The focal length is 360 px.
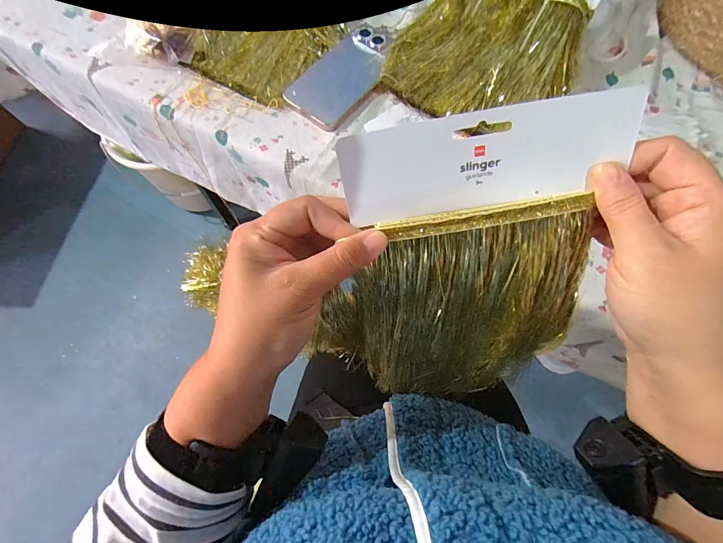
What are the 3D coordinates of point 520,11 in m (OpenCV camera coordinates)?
(0.174, -0.285, 0.391)

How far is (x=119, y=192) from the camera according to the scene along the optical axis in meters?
1.160

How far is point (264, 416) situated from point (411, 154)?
199 millimetres

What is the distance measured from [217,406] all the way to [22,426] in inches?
47.79

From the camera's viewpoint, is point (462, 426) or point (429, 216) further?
point (462, 426)

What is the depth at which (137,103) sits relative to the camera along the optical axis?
421 millimetres

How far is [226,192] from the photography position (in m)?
0.524

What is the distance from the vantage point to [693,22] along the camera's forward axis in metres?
0.435

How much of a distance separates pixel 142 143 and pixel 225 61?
20.2 centimetres

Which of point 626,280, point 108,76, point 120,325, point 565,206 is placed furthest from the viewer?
point 120,325

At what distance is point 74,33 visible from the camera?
45.4 centimetres

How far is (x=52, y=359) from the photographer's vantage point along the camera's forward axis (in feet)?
3.400

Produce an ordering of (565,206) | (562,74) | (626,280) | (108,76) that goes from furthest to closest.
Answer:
(108,76)
(562,74)
(565,206)
(626,280)

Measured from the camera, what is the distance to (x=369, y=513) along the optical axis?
185 millimetres

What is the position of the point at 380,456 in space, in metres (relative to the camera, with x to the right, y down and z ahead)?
(0.014, 0.138, 0.266)

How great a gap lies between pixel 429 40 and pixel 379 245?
1.041 ft

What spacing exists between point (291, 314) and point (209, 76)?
0.367m

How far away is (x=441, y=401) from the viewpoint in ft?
1.035

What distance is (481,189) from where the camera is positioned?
0.715 ft

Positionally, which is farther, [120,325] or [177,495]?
[120,325]

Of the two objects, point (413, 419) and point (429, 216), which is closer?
point (429, 216)

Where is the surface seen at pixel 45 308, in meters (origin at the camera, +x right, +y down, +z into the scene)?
(-0.955, 0.111, 1.078)

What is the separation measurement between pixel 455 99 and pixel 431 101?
25 millimetres
